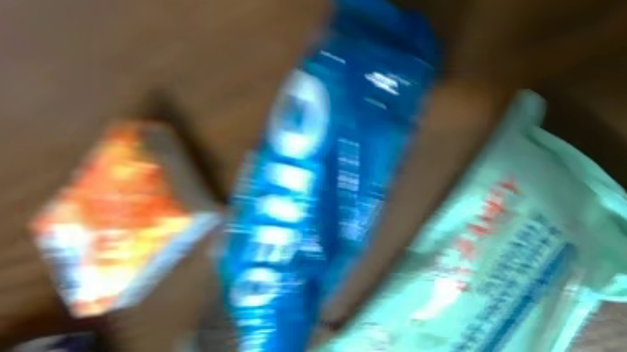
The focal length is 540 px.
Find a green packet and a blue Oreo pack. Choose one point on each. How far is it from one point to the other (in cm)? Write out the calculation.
Green packet: pixel (537, 245), depth ~ 15.3 cm
Blue Oreo pack: pixel (321, 168), depth ~ 17.9 cm
Offset in the image plane ~ 6.9 cm
Depth offset = 17.9 - 15.3 = 2.6 cm
Distance = sqrt(offset in the image plane**2 + depth offset**2) = sqrt(6.9**2 + 2.6**2) = 7.4 cm
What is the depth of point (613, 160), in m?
0.175
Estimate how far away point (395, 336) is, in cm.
18.4
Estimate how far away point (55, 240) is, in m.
0.229
